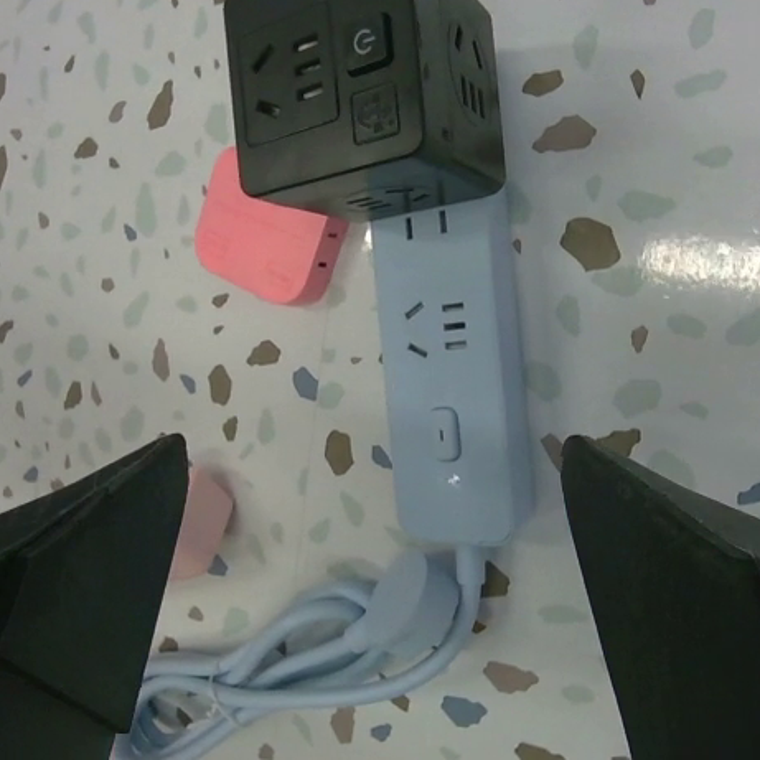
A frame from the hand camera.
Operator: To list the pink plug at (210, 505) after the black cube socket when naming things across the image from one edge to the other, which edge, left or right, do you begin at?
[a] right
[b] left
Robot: a
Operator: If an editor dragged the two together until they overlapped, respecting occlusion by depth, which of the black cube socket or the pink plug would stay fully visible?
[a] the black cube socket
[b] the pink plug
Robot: a
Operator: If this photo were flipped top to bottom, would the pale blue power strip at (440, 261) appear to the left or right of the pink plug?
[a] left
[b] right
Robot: b
